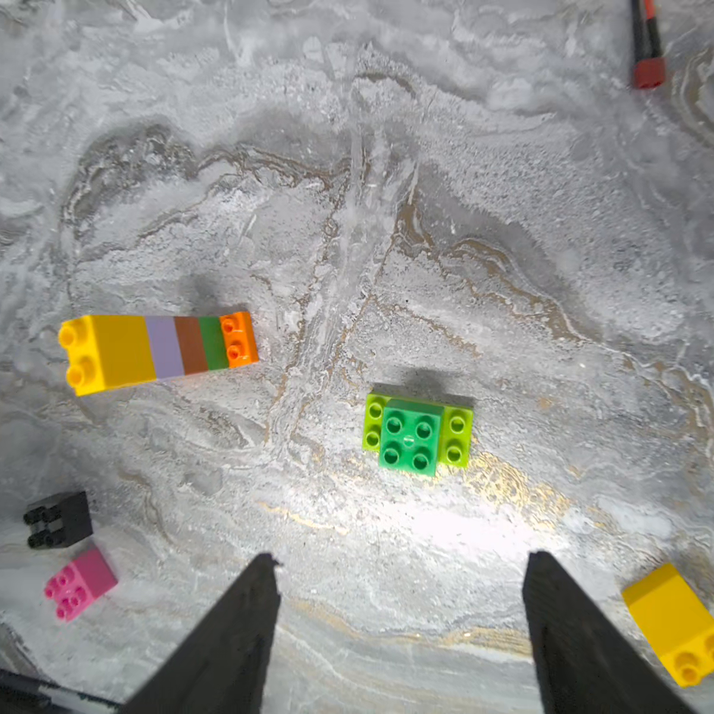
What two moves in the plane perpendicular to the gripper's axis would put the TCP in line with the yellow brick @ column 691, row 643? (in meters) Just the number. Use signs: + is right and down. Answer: 0.136, 0.115
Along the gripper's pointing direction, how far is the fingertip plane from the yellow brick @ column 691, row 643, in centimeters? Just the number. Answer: 5.1
